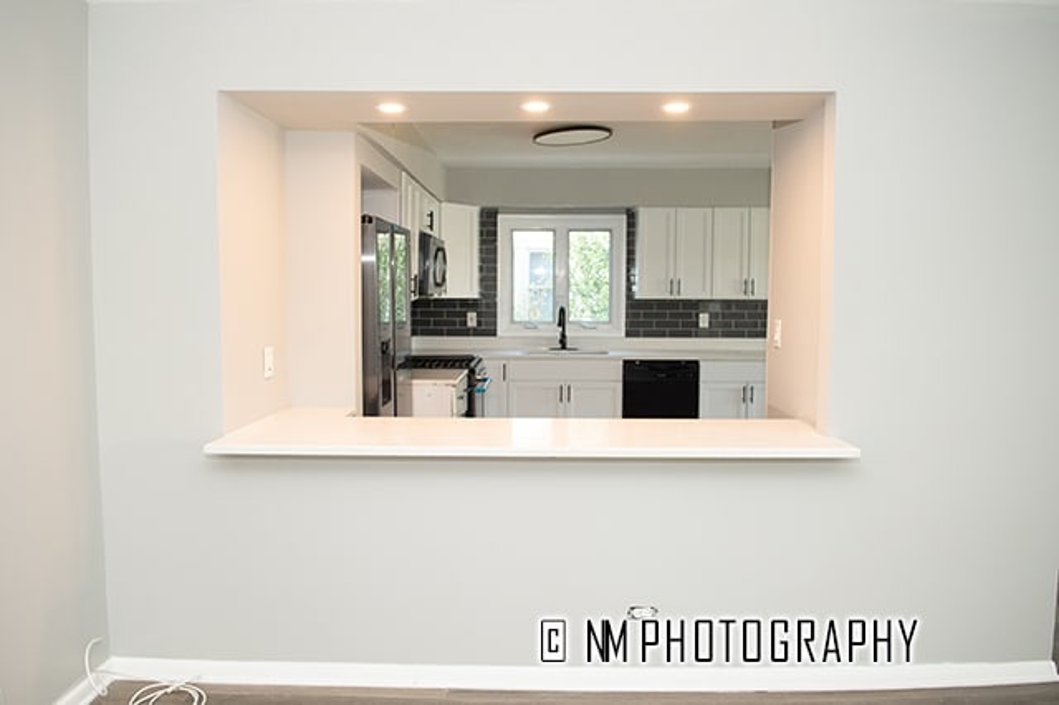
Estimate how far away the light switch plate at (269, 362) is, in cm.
297.7
